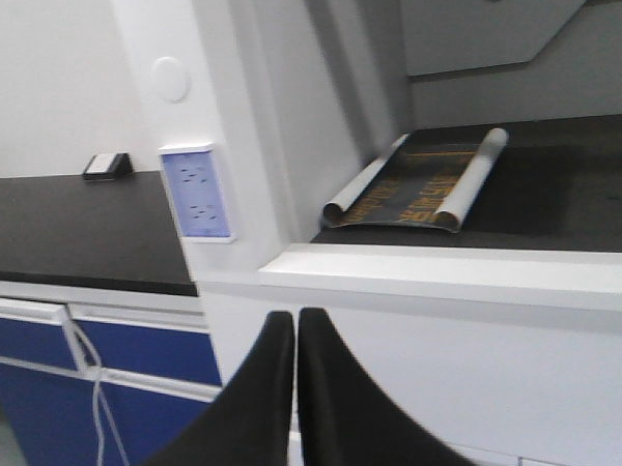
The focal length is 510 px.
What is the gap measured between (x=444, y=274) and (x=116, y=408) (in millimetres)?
782

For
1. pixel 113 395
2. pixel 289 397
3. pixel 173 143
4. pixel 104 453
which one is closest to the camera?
pixel 289 397

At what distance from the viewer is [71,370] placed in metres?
1.020

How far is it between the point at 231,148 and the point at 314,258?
6.09 inches

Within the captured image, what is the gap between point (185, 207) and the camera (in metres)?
0.579

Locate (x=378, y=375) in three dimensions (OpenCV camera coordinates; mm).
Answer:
(76, 160, 585)

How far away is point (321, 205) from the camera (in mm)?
709

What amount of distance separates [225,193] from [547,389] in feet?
1.229

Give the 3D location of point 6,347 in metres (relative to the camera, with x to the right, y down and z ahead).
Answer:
(-0.637, 0.240, 1.072)

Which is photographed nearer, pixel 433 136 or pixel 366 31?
pixel 366 31

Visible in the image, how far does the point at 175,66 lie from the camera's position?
0.510 meters

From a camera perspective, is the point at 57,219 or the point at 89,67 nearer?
the point at 57,219

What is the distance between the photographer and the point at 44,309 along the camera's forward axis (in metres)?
0.945

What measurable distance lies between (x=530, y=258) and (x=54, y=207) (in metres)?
1.179

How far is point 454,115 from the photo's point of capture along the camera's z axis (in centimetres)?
119.6

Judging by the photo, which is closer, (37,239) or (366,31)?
(366,31)

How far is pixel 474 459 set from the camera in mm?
573

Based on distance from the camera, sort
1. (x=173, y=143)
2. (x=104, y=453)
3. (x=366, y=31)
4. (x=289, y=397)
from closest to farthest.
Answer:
(x=289, y=397) < (x=173, y=143) < (x=366, y=31) < (x=104, y=453)

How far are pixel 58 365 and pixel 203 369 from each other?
36.7cm

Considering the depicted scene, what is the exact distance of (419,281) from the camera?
508mm

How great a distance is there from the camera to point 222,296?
0.633 m

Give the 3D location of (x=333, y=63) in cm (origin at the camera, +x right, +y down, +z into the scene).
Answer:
(3.3, -25.5, 76.8)

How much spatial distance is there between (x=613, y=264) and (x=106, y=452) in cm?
104.4
